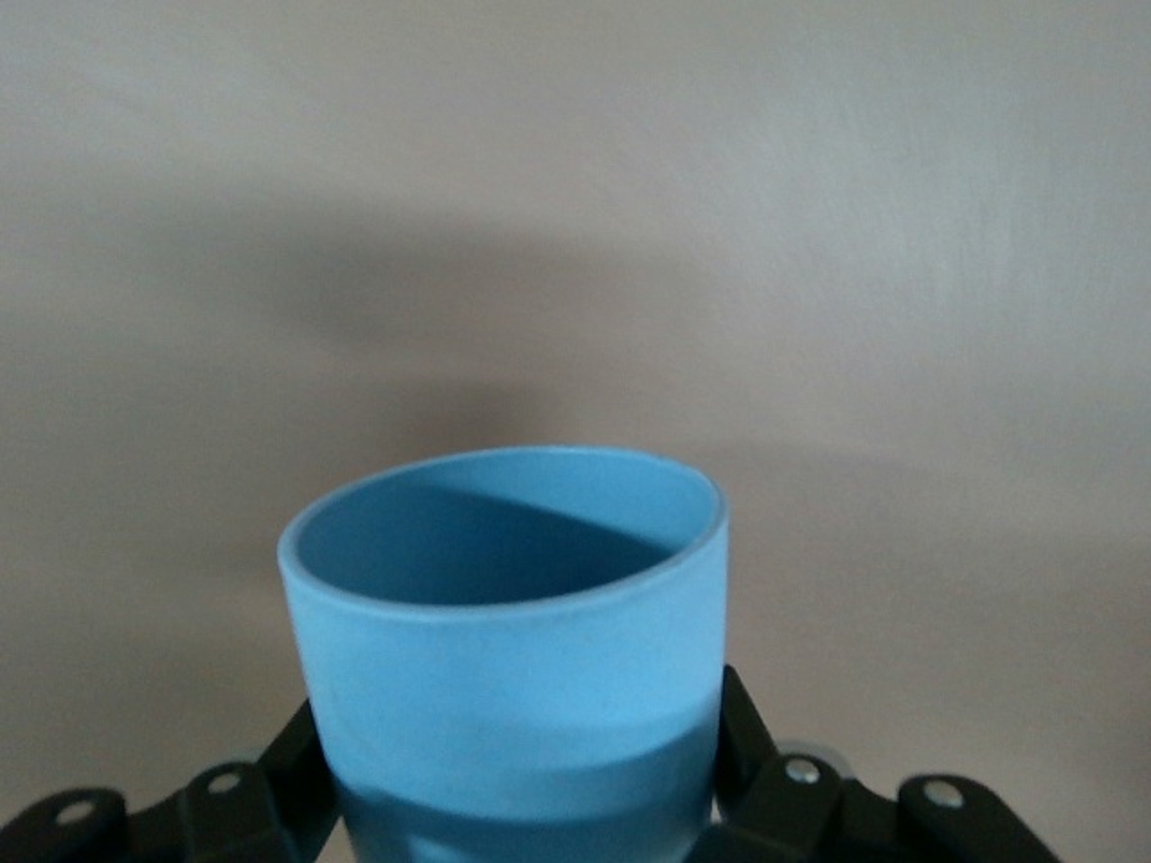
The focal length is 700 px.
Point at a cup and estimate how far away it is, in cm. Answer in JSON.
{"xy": [506, 610], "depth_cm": 9.2}
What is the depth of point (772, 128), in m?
0.205
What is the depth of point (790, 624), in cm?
24.8
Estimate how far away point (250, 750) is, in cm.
27.6
